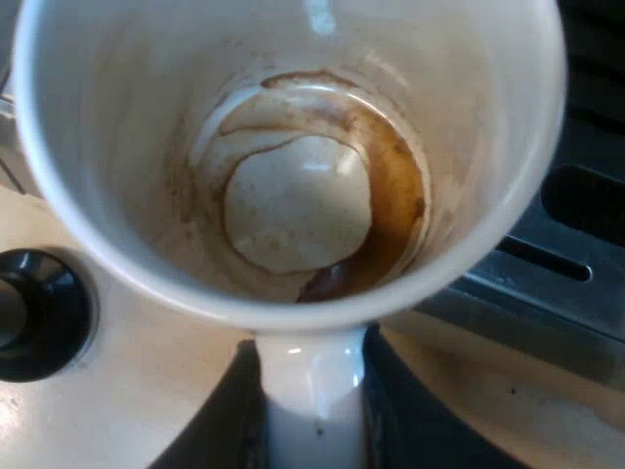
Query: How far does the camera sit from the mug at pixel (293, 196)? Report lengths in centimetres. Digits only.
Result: 17.2
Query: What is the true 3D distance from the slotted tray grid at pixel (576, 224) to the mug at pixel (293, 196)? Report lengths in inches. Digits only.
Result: 3.5
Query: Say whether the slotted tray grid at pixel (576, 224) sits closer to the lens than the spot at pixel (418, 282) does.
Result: No.
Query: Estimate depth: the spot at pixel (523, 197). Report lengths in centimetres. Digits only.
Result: 9.6
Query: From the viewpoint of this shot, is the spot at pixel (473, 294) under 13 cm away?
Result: No.
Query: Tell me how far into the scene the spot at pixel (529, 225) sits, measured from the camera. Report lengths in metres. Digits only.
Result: 0.186
